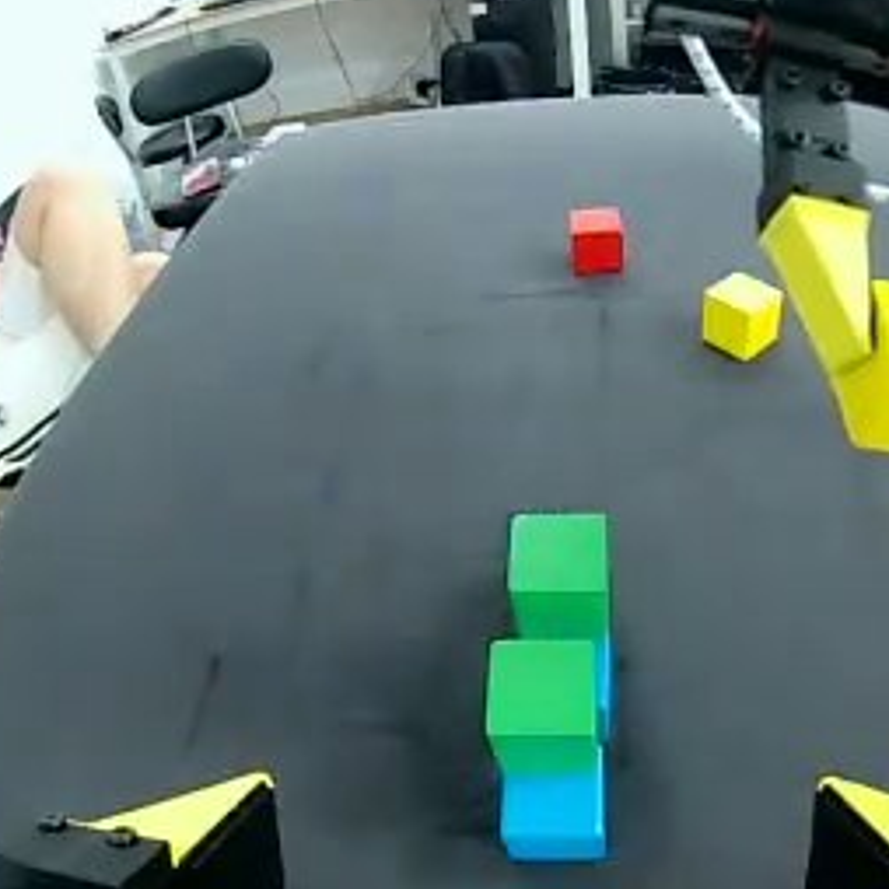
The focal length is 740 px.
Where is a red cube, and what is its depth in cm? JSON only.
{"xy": [596, 232], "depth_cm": 41.3}
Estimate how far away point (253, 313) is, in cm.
44.6
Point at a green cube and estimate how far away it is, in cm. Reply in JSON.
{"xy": [558, 554], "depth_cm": 23.2}
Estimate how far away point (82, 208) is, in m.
0.89
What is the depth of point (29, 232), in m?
0.88
